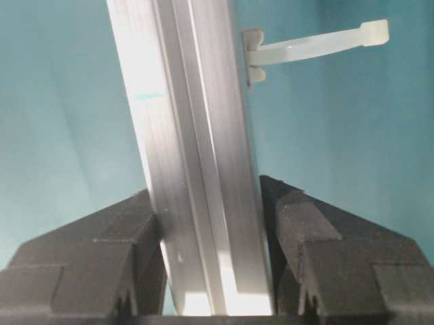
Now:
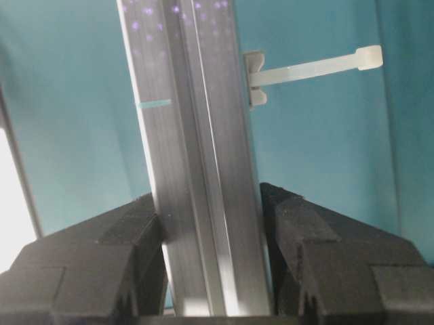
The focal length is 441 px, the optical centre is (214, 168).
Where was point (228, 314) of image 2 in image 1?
moved
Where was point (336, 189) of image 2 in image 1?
[351, 166]
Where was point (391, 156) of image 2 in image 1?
[429, 125]
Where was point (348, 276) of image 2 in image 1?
on the gripper
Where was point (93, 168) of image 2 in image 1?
[28, 136]
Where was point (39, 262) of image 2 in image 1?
on the gripper
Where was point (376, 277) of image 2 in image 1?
on the gripper
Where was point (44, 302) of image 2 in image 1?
on the gripper
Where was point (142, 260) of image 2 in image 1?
on the gripper
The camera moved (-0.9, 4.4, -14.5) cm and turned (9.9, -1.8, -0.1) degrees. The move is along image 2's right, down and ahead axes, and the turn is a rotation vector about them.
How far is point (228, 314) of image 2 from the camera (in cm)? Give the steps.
In image 1: it moved, so can't triangulate
Depth ≈ 12.9 cm
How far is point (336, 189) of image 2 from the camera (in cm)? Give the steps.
In image 1: (351, 166)
Lens distortion: small
With the camera's turn undone = (351, 166) rotated by (-9.9, 1.8, 0.1) degrees = (368, 244)
Disparity in y = 244 - 189 = 55 px
Pixels from centre = 244 - 168 = 76 px
Depth = (focal length · move down - pixels from centre · move ahead) / disparity = (441 · 4.4 - 76 · (-14.5)) / 55 = (1940.4 - (-1102)) / 55 = 3042.4 / 55 = 55.3 cm
